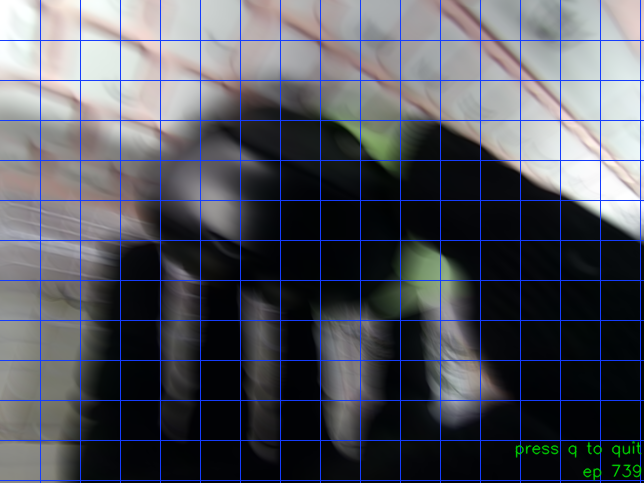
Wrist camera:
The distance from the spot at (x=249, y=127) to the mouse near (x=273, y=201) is 0.02 m.
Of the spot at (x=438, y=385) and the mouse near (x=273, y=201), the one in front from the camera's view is the mouse near (x=273, y=201).
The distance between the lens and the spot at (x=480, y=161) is 0.07 m.
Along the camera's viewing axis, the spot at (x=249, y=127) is 0.09 m out.
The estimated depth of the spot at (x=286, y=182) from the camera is 0.09 m.
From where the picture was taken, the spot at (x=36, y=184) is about 0.10 m away.
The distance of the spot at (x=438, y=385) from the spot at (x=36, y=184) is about 0.61 m.
